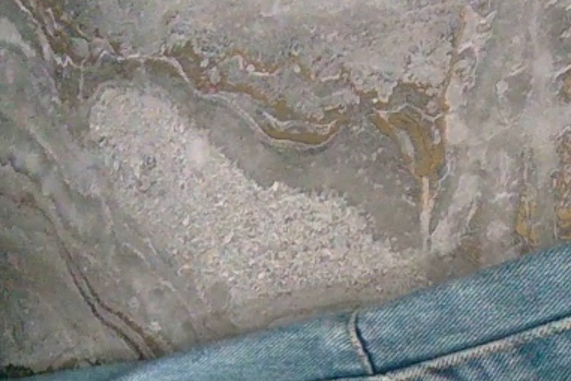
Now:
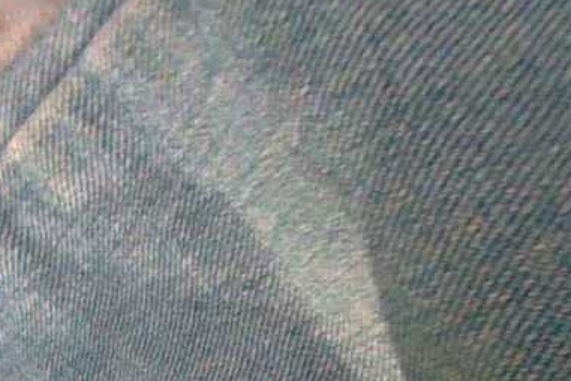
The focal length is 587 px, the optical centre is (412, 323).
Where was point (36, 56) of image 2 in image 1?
out of view
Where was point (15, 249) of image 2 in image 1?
out of view
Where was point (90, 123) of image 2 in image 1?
out of view
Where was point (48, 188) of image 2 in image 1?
out of view
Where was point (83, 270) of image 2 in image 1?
out of view
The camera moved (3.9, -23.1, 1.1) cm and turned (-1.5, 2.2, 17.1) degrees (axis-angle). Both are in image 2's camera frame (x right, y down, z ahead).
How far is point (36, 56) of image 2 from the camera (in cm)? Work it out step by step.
In image 1: out of view, so can't triangulate
Estimated depth ≈ 9.6 cm
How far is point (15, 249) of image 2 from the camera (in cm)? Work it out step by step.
In image 1: out of view, so can't triangulate
Estimated depth ≈ 11.1 cm
